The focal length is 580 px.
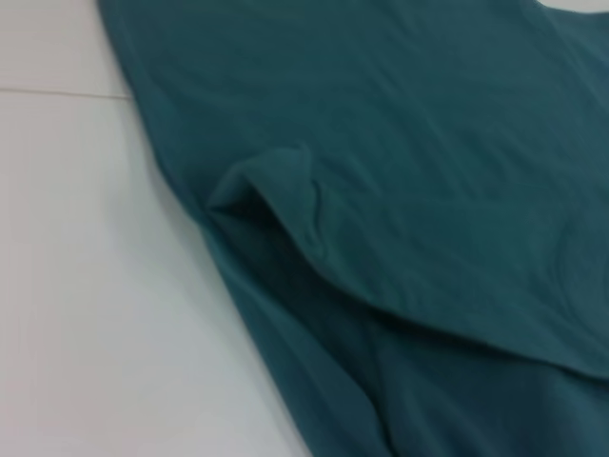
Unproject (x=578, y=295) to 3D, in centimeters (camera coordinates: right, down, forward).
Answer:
(13.6, 3.1, 28.6)

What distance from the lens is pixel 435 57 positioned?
41.5 cm

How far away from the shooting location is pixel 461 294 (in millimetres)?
260

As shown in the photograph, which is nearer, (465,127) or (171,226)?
(171,226)

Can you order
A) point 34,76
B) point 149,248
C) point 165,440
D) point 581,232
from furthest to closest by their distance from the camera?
point 581,232
point 34,76
point 149,248
point 165,440

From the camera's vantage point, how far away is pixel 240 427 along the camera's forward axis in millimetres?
195

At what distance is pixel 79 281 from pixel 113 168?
6.2 cm

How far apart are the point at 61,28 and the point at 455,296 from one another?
0.244m

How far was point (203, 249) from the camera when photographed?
239mm

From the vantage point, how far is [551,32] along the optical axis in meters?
0.510

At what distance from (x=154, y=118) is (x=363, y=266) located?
0.125 meters

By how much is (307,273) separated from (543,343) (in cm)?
10.8

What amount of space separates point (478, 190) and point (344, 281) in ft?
0.395

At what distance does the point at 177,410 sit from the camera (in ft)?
0.630

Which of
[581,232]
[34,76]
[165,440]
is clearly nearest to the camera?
[165,440]

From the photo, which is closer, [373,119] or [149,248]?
[149,248]

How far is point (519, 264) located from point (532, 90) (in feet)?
0.619

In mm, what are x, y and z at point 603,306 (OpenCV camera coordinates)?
(149, 36, 286)

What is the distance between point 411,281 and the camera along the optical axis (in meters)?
0.255

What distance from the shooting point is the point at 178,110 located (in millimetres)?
292

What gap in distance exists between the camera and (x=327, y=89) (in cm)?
34.6

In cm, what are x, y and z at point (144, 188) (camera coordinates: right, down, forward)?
(-6.7, -1.9, 25.2)
